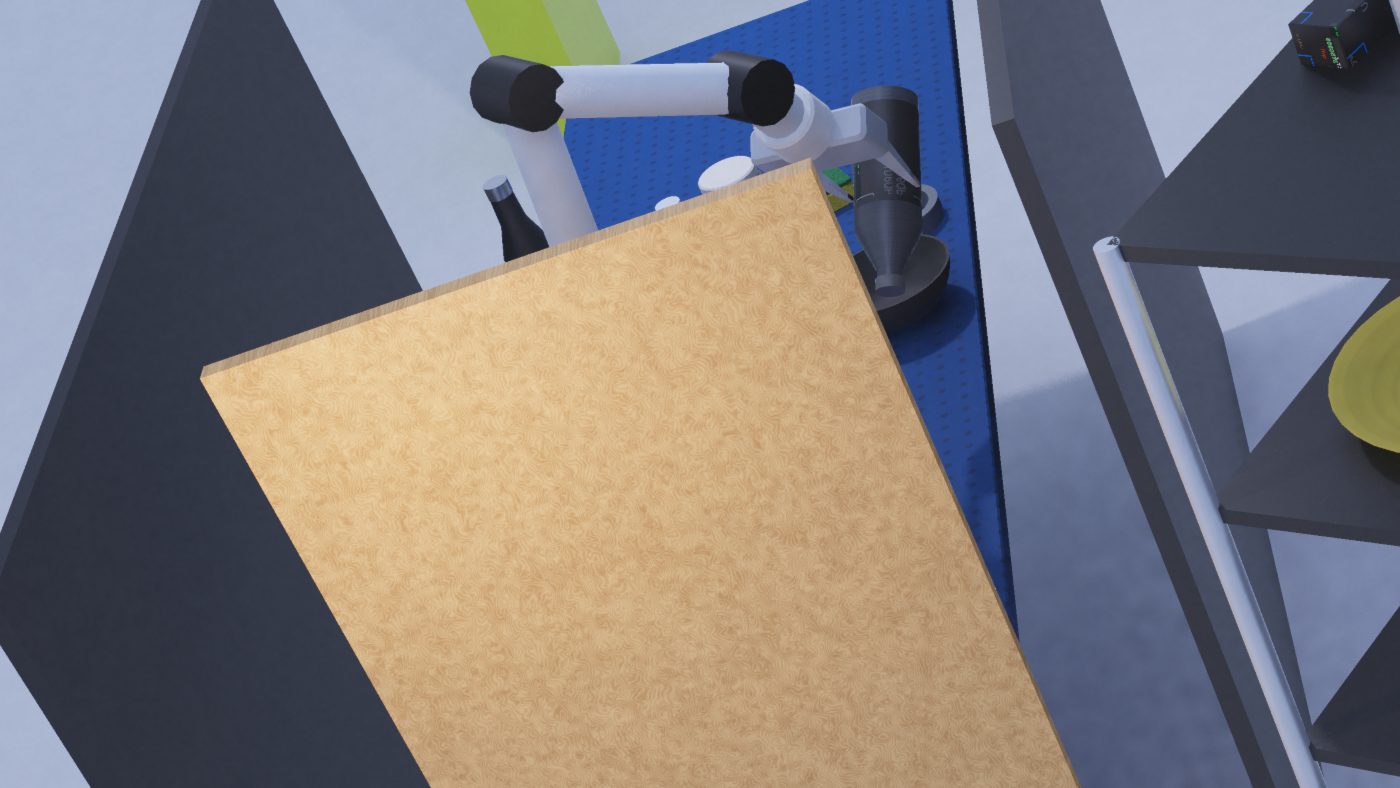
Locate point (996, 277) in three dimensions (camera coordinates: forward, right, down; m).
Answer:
(4.902, 0.460, -0.181)

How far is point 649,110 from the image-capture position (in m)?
2.937

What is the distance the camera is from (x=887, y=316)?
133.34 inches

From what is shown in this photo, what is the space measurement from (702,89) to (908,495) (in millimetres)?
449

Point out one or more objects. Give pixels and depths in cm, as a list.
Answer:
- bottle (889, 192): 317.1 cm

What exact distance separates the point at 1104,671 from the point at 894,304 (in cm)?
81.4

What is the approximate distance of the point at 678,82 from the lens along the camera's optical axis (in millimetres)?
2932

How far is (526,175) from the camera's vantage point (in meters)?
2.945

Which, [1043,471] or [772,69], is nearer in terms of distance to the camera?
[772,69]

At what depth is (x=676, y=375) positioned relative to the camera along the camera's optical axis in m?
2.701

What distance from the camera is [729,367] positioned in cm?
269.6

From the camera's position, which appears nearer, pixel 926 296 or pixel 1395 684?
pixel 1395 684

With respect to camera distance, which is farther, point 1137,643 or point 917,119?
point 1137,643

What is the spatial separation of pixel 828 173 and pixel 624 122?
49.6 centimetres

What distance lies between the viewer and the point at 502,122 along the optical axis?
291.7 centimetres

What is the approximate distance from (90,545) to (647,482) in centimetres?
70.1

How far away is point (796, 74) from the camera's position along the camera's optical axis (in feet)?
13.367

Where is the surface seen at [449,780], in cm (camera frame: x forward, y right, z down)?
(293.9, -23.3, 35.9)
